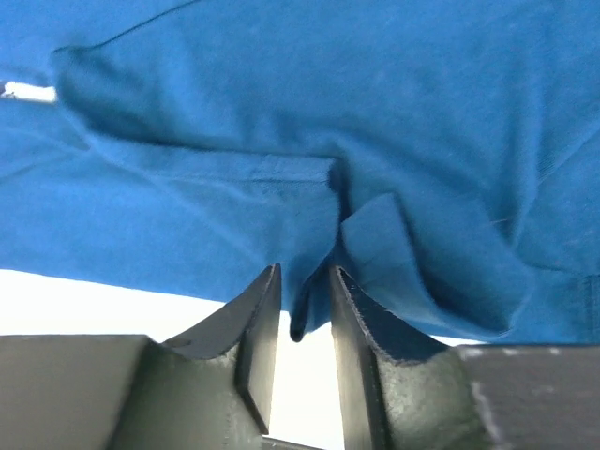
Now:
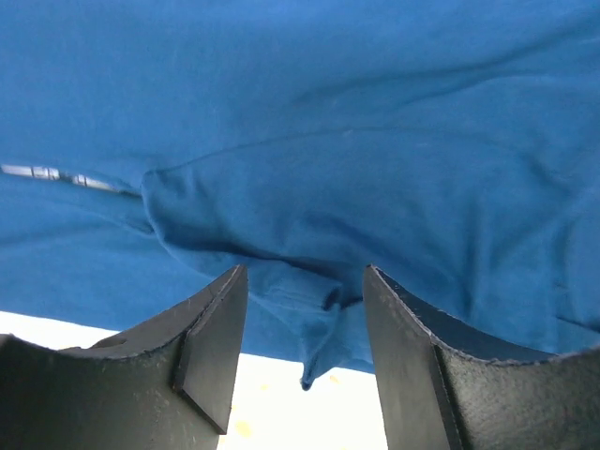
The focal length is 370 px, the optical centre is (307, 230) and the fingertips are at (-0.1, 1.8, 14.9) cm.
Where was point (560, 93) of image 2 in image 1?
out of view
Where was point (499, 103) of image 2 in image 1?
out of view
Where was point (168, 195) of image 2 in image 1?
[86, 78]
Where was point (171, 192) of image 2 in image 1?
[90, 75]
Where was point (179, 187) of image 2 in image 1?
[102, 69]
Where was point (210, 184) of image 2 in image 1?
[143, 63]
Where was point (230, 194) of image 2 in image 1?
[170, 75]
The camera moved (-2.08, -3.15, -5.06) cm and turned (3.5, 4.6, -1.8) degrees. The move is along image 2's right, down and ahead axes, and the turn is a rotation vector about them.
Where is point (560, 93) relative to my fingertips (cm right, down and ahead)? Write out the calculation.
Match in image 1: out of view, so can't triangulate
Depth ≈ 15.5 cm
Right of the camera ≈ 10.7 cm
Down from the camera ≈ -5.9 cm
Offset = (right, down, depth) − fingertips = (10.7, -5.9, 15.5) − (-0.1, 1.8, 14.9) = (10.8, -7.7, 0.6) cm
Would the fingertips close on that exact spot? no
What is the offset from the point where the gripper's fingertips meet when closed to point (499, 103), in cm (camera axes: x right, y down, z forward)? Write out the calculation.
Match in image 1: out of view, so can't triangulate
Depth ≈ 16.1 cm
Right of the camera = (x − centre x) × depth ÷ focal length = (499 − 307) × 16.1 ÷ 370 = 8.4 cm
Down from the camera = (y − centre y) × depth ÷ focal length = (103 − 230) × 16.1 ÷ 370 = -5.5 cm
Offset = (right, down, depth) − fingertips = (8.4, -5.5, 16.1) − (-0.1, 1.8, 14.9) = (8.5, -7.3, 1.2) cm
Would the fingertips close on that exact spot? no
